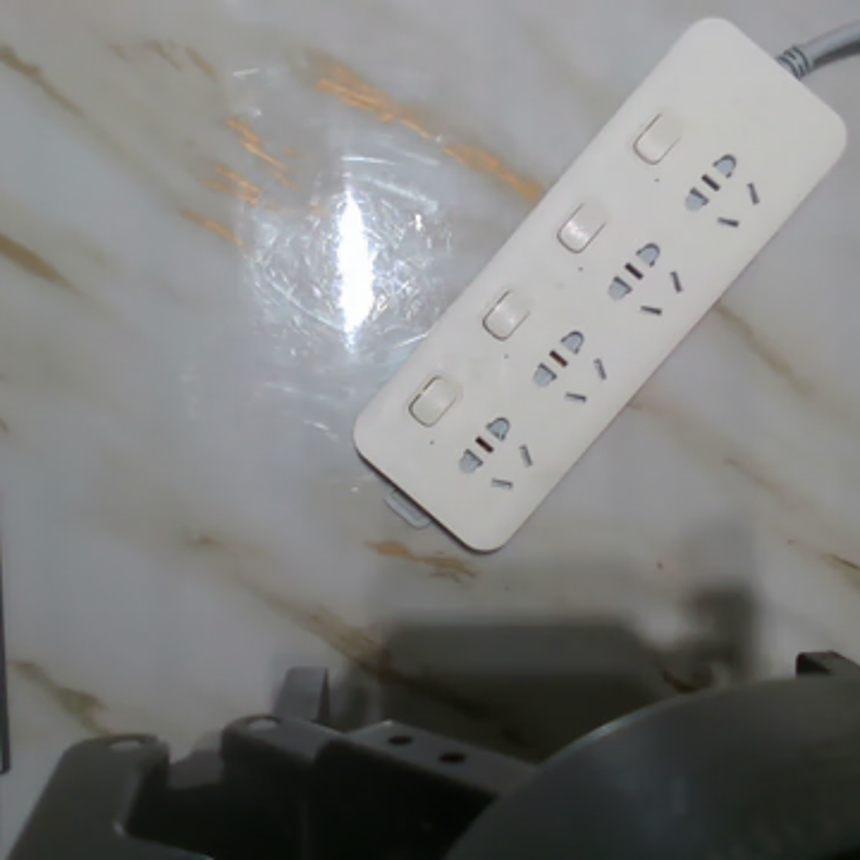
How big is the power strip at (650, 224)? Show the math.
True size ≈ 20.8 cm
Edges: (413, 501), (784, 70)
Apparent size = √((784 - 413)² + (501 - 70)²) = 569 px
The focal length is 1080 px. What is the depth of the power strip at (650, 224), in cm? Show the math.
Depth = focal length × true size / apparent size = 1080 × 20.8 / 569 = 39.5 cm
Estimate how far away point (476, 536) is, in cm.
39.8
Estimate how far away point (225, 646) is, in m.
0.427
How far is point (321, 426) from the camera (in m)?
0.426
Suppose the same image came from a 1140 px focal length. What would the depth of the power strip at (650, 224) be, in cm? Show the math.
Depth = focal length × true size / apparent size = 1140 × 20.8 / 569 = 41.7 cm
